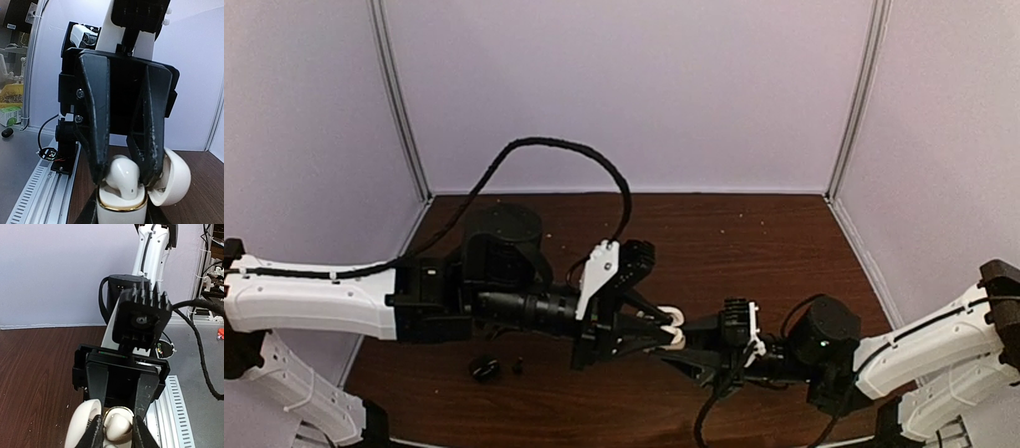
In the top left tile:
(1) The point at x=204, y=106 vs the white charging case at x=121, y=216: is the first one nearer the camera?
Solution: nope
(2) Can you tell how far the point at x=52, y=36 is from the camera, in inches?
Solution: 24.4 inches
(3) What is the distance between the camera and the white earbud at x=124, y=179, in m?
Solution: 0.063 metres
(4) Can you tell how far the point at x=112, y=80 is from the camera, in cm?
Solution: 11.8 centimetres
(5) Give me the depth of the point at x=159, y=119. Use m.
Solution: 0.078 metres
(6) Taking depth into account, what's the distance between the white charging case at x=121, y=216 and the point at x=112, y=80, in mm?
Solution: 92 millimetres
